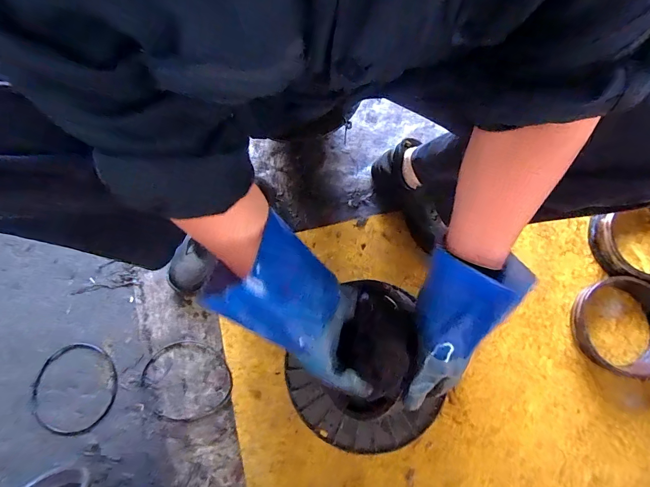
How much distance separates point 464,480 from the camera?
0.571 meters

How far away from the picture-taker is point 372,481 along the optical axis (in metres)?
0.576

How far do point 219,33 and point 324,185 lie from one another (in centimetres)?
51.9

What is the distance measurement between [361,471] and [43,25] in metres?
0.672

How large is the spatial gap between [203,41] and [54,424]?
714 millimetres

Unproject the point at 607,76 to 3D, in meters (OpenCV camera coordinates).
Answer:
(0.177, -0.104, 0.214)

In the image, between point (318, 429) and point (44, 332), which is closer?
point (318, 429)

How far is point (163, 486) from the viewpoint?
0.585m

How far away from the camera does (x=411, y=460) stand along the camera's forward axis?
58.1cm

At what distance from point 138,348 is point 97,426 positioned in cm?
14.1

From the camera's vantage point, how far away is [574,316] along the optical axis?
0.614 meters

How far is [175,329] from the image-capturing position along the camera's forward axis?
64.1 centimetres

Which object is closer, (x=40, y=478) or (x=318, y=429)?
(x=318, y=429)

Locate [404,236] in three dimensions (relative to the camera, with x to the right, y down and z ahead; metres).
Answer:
(0.156, -0.014, 0.669)

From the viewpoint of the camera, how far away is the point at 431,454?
1.907 ft

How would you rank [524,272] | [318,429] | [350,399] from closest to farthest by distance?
1. [524,272]
2. [350,399]
3. [318,429]

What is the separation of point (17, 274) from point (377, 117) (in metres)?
0.773

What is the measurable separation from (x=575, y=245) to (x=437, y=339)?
479 millimetres

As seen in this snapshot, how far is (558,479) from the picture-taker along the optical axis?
1.852ft

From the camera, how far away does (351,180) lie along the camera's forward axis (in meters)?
0.694

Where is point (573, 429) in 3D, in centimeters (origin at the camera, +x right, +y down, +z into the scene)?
(42.1, 31.7, 58.1)

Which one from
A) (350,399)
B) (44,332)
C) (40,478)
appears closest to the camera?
(350,399)
